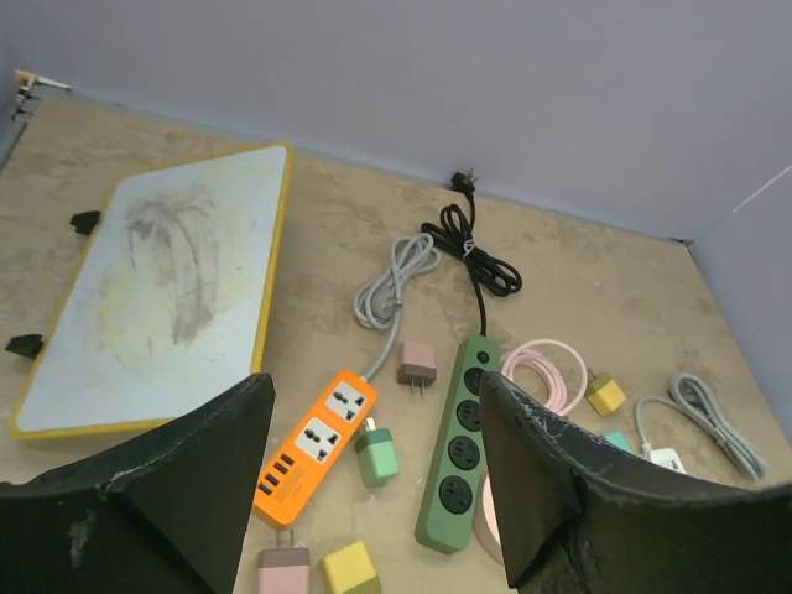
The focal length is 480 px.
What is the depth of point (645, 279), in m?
0.85
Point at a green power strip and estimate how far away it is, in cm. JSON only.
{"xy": [443, 526], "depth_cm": 45.6}
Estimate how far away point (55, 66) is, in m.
0.61
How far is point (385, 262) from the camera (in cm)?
65.0
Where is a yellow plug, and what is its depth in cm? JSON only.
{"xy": [606, 396], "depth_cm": 62.7}
